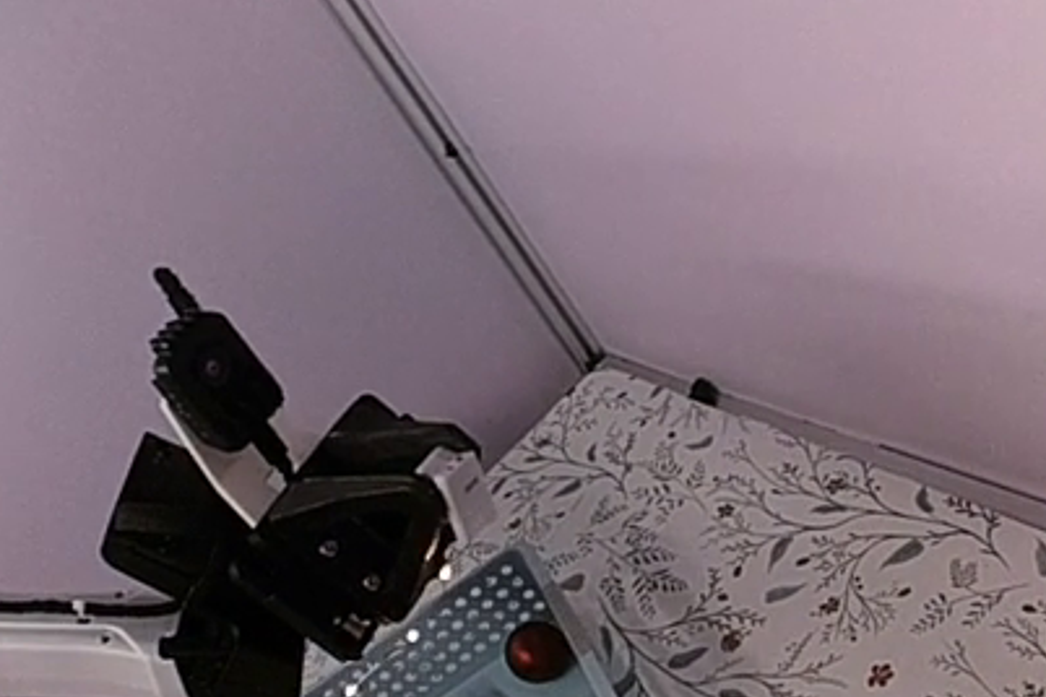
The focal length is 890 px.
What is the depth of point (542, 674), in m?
0.63
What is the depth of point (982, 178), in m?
0.42
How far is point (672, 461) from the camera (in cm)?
77.8
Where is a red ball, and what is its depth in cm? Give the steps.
Position in the image: (537, 648)
Edges: (523, 624), (551, 680)
Size in the image = √((551 − 523)² + (680 − 624)²) = 63 px
True size ≈ 4.7 cm
Depth = focal length × true size / size in the image = 890 × 4.7 / 63 = 66.4 cm
